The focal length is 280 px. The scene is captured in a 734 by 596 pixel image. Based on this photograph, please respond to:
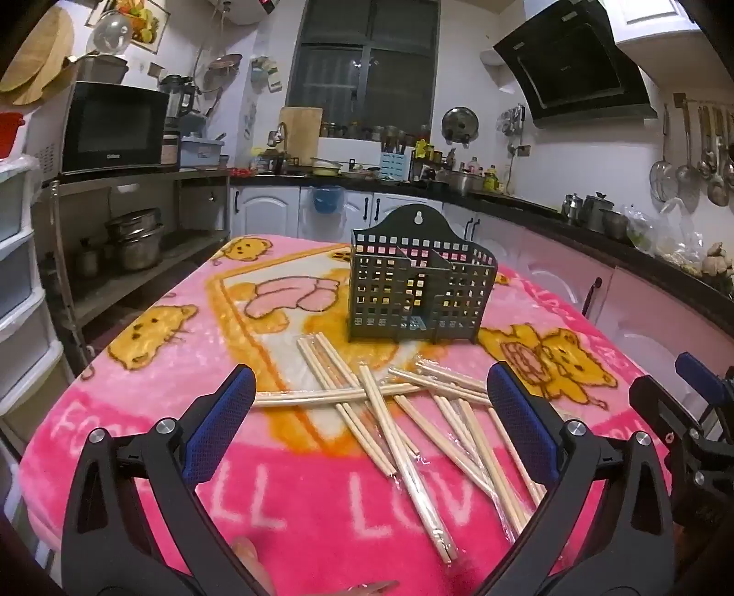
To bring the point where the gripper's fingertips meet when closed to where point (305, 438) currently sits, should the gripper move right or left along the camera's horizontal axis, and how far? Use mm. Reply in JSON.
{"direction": "left", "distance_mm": 48}

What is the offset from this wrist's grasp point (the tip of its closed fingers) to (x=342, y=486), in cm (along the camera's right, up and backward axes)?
(-1.6, -9.8, -2.9)

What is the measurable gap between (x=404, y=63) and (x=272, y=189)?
154.0 cm

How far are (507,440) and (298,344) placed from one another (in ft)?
0.784

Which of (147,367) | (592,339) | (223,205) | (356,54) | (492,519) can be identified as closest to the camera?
(492,519)

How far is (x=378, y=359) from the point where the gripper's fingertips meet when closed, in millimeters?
182

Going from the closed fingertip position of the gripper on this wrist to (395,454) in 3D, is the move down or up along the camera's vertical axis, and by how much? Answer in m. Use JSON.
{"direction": "down", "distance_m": 0.083}

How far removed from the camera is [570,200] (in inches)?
36.50

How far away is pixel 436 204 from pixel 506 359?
1.368m

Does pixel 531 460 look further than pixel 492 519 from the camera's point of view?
No

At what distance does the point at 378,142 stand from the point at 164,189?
1500 mm

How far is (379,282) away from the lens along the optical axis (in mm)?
313

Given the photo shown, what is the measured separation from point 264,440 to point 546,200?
67.00 inches

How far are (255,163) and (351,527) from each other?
2132 mm

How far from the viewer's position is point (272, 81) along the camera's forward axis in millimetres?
1624

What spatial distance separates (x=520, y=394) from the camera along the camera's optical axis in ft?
0.272

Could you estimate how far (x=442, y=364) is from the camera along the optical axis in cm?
30.9

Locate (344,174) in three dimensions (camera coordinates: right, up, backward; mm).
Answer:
(-140, 732, -1653)

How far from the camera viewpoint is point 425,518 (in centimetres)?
13.3

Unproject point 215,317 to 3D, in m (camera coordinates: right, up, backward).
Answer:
(-0.205, -0.035, -0.345)

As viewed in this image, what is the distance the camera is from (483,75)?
1655 mm

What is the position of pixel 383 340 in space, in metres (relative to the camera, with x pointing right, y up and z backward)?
(0.021, -0.060, -0.344)

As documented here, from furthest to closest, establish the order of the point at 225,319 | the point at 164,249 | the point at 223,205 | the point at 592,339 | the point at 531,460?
the point at 223,205
the point at 164,249
the point at 592,339
the point at 225,319
the point at 531,460

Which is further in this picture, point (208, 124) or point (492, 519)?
point (208, 124)

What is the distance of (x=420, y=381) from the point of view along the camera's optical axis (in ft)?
0.836

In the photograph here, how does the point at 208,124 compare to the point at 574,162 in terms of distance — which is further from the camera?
the point at 208,124

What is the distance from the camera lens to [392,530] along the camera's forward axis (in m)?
0.129
